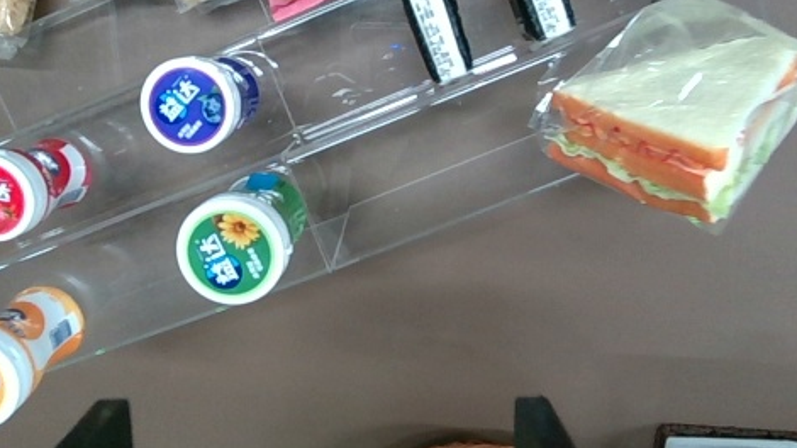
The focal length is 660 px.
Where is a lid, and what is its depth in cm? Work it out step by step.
Pixel: (190, 104)
Edge pixels: (141, 105), (239, 105)
Span in pixels = 239 - 141 = 98 px
Actual span ≈ 5.7 cm
Depth = focal length * actual span / span in pixels = 660 * 5.7 / 98 = 38.4 cm
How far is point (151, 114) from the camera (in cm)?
37.4
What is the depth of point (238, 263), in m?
0.32
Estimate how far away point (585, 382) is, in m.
0.57
